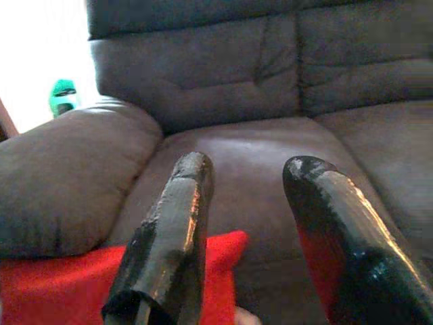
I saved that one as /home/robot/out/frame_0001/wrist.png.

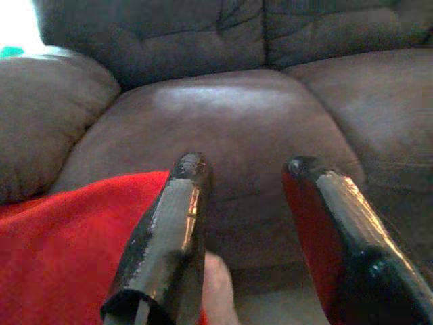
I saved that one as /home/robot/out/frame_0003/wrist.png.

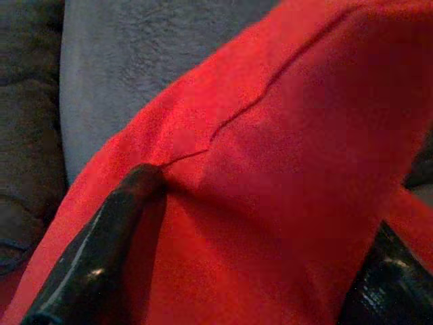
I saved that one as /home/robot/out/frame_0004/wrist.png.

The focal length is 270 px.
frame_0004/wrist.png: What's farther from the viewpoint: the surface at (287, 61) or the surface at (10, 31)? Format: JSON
{"result": "surface at (10, 31)"}
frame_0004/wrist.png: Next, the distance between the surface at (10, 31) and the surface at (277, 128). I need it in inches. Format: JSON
{"result_in": 11.6}
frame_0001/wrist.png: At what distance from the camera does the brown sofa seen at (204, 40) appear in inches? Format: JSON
{"result_in": 32.8}
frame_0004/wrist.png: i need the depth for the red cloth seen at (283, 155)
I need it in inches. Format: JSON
{"result_in": 2.4}
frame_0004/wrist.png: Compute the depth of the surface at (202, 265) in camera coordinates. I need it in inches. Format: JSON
{"result_in": 3.1}
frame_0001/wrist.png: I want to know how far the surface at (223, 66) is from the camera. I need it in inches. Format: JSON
{"result_in": 32.9}
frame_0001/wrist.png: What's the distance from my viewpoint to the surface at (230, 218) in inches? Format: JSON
{"result_in": 17.9}
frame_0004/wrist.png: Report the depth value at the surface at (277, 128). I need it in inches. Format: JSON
{"result_in": 2.5}
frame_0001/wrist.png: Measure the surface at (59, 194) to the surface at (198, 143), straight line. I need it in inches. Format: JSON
{"result_in": 14.4}
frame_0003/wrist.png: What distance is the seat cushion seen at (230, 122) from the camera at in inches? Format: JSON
{"result_in": 18.5}
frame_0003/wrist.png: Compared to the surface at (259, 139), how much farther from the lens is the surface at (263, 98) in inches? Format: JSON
{"result_in": 3.7}
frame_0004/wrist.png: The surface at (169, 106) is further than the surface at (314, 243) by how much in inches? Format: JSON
{"result_in": 1.6}
